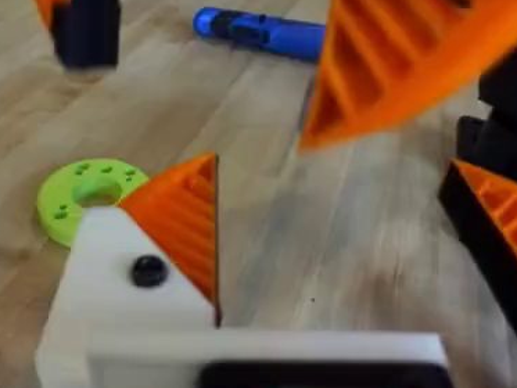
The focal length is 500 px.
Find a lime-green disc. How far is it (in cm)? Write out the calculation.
Location: (93, 182)
Edges: (43, 225), (118, 161)
Apparent size = sqrt((118 - 43)^2 + (225 - 161)^2) = 99 px
True size: about 8.1 cm
Distance = focal length * true size / apparent size = 500 * 8.1 / 99 = 40.9 cm
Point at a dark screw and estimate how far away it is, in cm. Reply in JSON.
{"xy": [149, 269], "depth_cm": 11.2}
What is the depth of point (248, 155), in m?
0.481
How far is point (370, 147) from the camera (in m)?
0.509
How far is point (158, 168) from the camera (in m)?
0.454
